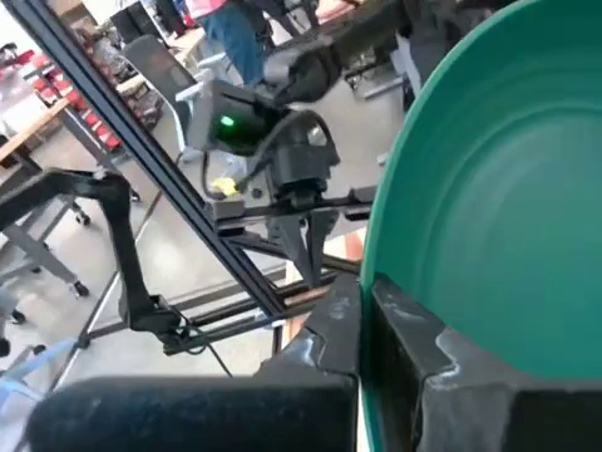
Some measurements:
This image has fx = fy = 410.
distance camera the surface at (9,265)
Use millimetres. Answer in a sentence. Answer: The depth of the surface at (9,265) is 3064 mm.
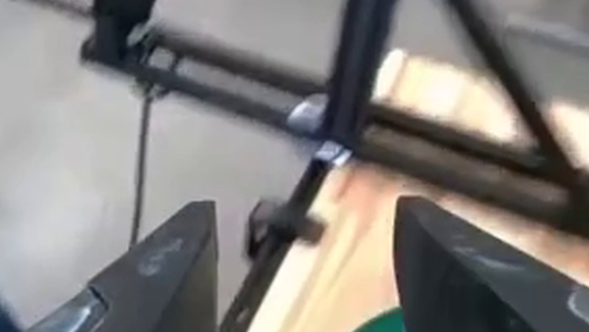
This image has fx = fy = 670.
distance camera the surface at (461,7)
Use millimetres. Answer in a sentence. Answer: The depth of the surface at (461,7) is 485 mm.
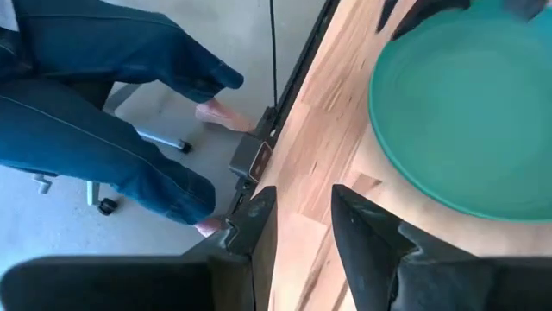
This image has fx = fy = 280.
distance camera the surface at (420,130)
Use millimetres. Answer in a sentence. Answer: The depth of the surface at (420,130) is 326 mm.
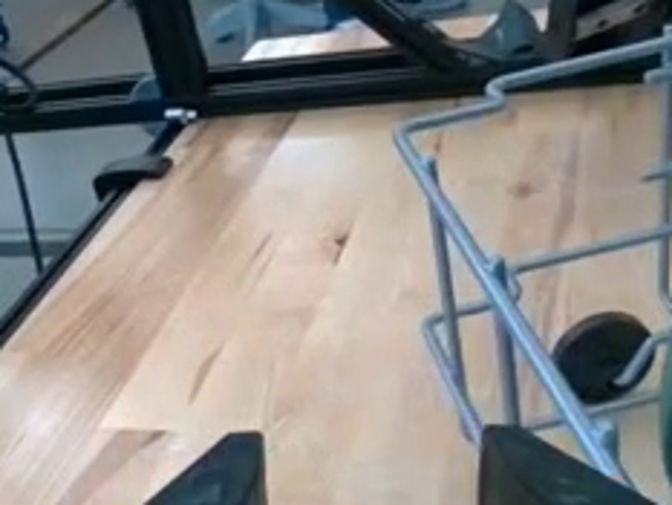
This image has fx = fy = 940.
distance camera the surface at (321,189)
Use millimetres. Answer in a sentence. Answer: The depth of the surface at (321,189) is 651 mm.
